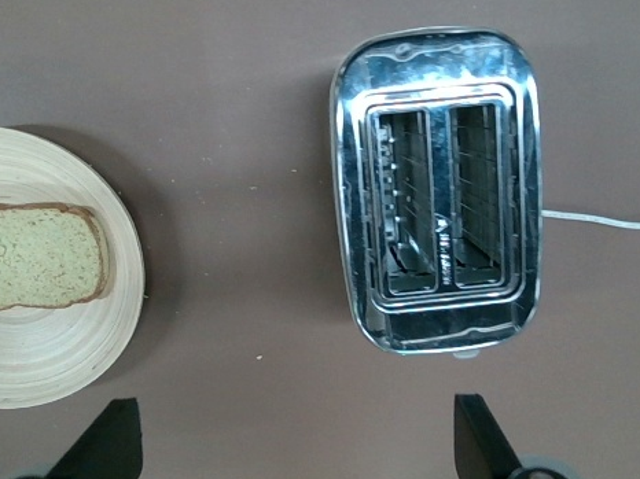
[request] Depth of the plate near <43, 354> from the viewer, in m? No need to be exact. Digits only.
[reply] 0.60
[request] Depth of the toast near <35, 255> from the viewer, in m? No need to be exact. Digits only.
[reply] 0.58
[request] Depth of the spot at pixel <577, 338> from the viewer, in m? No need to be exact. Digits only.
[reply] 0.62
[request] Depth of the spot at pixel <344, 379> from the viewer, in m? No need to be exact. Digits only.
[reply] 0.63
